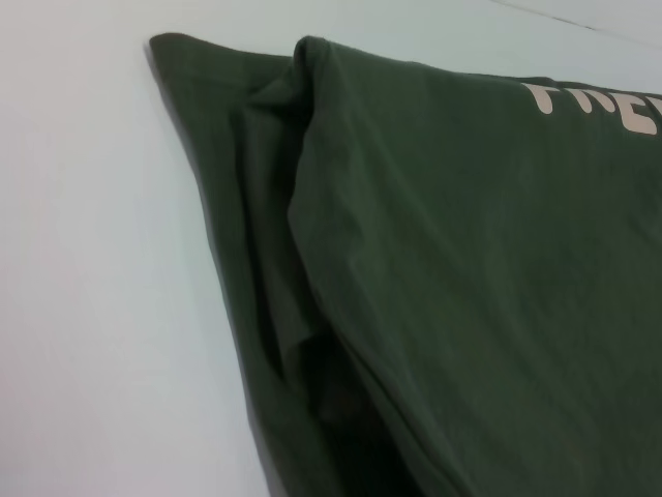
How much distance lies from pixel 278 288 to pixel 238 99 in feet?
0.28

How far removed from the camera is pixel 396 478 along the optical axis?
0.670 feet

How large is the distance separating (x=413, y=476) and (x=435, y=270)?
81 mm

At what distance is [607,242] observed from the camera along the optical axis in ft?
1.02

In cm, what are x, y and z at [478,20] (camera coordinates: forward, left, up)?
(37.9, -9.2, 13.9)

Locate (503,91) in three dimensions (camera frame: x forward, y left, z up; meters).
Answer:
(0.328, -0.092, 0.083)

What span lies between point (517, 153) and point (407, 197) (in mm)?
86

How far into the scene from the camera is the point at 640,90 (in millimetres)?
426

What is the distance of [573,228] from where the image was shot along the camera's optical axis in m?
0.30

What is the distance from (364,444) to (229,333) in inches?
2.26

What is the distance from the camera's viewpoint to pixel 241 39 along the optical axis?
282mm

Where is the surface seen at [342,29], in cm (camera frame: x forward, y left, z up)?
(31.7, -0.9, 11.2)

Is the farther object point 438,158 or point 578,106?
point 578,106

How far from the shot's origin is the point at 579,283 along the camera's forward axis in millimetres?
285

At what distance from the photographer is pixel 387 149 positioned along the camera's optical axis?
0.27 meters

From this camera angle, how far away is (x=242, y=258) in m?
0.23

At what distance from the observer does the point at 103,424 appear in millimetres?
181

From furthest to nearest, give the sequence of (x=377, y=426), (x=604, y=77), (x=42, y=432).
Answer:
(x=604, y=77)
(x=377, y=426)
(x=42, y=432)

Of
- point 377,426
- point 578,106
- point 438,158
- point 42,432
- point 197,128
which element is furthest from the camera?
point 578,106

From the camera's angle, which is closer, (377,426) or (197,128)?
(377,426)

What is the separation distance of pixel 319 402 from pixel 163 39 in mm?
156

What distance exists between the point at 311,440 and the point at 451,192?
129 mm

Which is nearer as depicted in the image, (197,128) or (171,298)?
(171,298)
